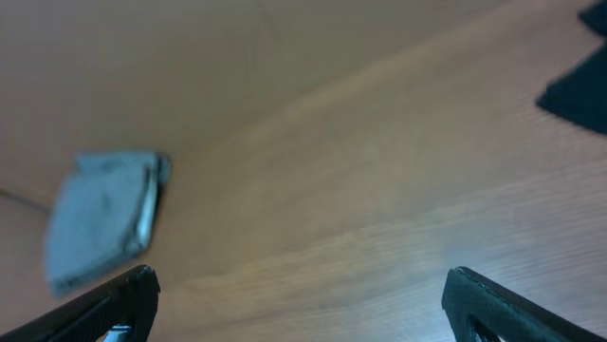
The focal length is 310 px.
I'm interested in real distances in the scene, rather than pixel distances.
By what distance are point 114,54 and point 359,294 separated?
2.021 feet

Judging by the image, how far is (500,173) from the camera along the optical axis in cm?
35.8

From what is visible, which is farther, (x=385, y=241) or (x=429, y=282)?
(x=385, y=241)

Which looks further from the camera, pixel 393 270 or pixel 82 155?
pixel 82 155

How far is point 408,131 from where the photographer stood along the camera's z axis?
1.542ft

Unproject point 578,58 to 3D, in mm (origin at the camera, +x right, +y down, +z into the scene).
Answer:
(367, -147, 404)

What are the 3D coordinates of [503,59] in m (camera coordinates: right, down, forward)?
(0.310, -0.169, 0.468)

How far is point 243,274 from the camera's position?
17.80 inches

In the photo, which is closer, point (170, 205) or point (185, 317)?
point (185, 317)

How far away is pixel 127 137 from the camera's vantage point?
2.443 ft

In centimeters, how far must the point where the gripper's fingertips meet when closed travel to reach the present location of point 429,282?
27.8

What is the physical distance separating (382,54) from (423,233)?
15.90 inches

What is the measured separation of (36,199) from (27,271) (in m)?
0.206

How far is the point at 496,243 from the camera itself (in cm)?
31.4

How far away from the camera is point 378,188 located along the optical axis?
0.430m

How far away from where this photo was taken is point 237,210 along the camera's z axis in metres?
0.550

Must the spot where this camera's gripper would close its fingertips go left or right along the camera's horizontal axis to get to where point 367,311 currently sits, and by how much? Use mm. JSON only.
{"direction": "right", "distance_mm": 73}

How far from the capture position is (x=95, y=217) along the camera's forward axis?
663mm

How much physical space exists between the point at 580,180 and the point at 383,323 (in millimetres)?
251

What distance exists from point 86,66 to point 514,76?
0.757 meters

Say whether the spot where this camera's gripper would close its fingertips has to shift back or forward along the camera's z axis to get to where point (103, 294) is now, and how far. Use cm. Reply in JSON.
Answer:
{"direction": "back", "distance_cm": 2.3}

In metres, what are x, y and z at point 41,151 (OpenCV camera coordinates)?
(-0.652, -0.046, 0.765)

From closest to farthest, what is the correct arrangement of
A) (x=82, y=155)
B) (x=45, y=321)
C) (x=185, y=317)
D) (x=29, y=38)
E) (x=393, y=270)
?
(x=45, y=321) < (x=393, y=270) < (x=185, y=317) < (x=29, y=38) < (x=82, y=155)

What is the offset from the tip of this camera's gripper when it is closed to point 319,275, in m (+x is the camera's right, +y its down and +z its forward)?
(0.023, 0.100, 0.295)

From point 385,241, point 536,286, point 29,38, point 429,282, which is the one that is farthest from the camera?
point 29,38

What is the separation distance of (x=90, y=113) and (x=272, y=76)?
1.390 feet

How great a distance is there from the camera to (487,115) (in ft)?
1.371
